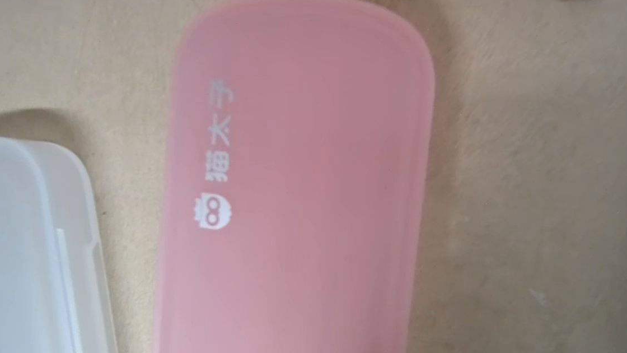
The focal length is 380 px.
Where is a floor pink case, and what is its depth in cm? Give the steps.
Location: (297, 208)
Edge pixels: (159, 258), (413, 276)
Apparent size = sqrt((413 - 159)^2 + (276 - 258)^2) = 255 px
True size: about 8.0 cm
Distance = focal length * true size / apparent size = 380 * 8.0 / 255 = 11.9 cm
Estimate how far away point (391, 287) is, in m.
0.112
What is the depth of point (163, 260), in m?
0.120
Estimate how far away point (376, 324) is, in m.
0.112
